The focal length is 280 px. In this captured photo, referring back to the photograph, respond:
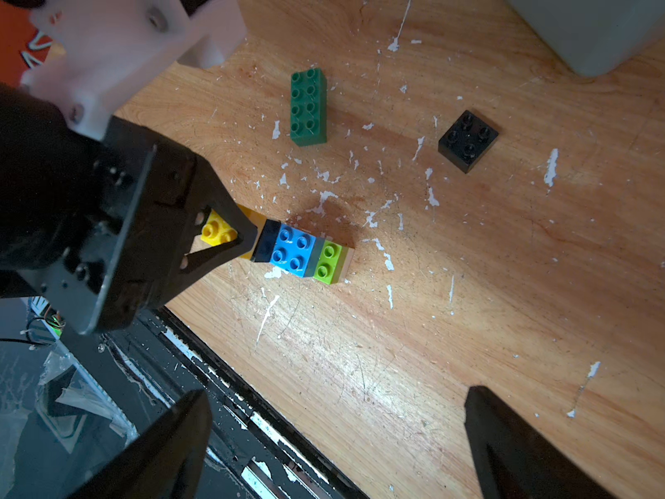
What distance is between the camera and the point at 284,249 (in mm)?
220

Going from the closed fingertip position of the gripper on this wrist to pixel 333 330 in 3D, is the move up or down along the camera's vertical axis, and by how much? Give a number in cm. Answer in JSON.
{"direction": "down", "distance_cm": 2.2}

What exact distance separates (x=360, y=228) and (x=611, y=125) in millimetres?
203

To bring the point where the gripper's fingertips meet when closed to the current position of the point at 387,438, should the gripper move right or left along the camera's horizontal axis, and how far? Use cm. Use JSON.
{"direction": "right", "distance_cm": 4.5}

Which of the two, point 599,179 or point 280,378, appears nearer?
point 599,179

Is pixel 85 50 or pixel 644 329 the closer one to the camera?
pixel 85 50

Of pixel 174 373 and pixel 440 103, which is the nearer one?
pixel 440 103

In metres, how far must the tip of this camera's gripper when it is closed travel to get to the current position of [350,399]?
0.176

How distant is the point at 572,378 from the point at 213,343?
32.2 cm

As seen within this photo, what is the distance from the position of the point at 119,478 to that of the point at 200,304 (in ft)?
0.907

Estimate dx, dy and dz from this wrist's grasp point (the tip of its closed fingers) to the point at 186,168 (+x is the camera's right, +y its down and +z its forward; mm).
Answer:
(-65, -81, 24)

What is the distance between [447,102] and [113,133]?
0.246m

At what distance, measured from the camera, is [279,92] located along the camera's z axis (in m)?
0.306

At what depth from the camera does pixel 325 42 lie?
29.1 centimetres

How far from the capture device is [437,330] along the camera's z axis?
233 mm

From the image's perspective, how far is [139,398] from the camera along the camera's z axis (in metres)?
0.337

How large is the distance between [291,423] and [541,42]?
380 mm

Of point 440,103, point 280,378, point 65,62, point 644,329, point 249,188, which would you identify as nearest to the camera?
point 65,62

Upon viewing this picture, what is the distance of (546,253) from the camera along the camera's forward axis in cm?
21.1

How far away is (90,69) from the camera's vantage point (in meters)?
0.098

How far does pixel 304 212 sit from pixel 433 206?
12.4cm

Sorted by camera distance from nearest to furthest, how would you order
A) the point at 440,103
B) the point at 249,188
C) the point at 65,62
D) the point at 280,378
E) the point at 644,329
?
1. the point at 65,62
2. the point at 644,329
3. the point at 440,103
4. the point at 280,378
5. the point at 249,188

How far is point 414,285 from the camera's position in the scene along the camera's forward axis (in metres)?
0.243

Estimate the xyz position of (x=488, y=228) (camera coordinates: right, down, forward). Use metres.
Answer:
(0.128, -0.016, 0.226)

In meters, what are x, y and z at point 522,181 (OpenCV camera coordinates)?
(0.152, -0.051, 0.221)

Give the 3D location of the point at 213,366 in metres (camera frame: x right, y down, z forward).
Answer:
(-0.132, 0.120, 0.315)

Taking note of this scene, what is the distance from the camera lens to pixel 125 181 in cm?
9.9
